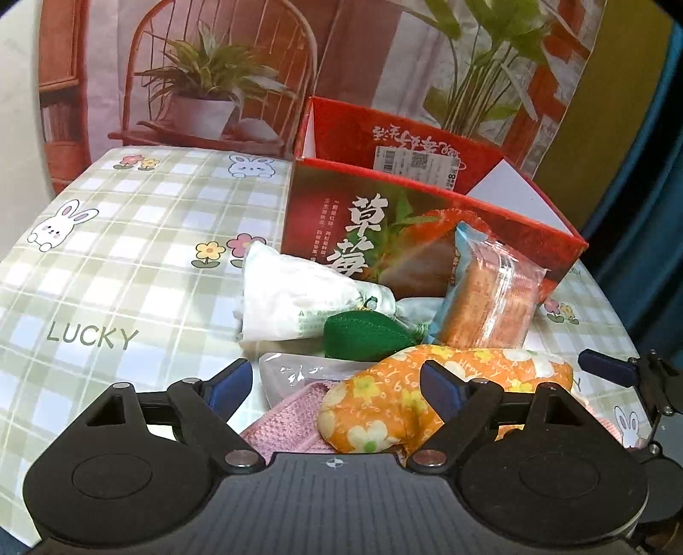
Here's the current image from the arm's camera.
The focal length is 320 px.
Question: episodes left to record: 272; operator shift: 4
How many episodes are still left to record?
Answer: There are 272 episodes left to record.

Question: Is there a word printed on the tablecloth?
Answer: Yes, there is.

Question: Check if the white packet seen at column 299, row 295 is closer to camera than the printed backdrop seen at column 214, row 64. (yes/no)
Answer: yes

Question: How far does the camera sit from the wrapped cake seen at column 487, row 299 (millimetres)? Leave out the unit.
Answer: 240

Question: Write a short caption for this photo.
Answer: A black gripper faces a pile of soft items and a red box on a checked tablecloth.

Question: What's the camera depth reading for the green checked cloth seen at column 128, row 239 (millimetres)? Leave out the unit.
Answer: 288

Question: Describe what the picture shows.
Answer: A table with a rabbit-and-flower checked cloth holds an open red box, a wrapped snack, a white bundle and a flowered orange fabric item, with a black gripper in front and a backdrop of potted plants behind.

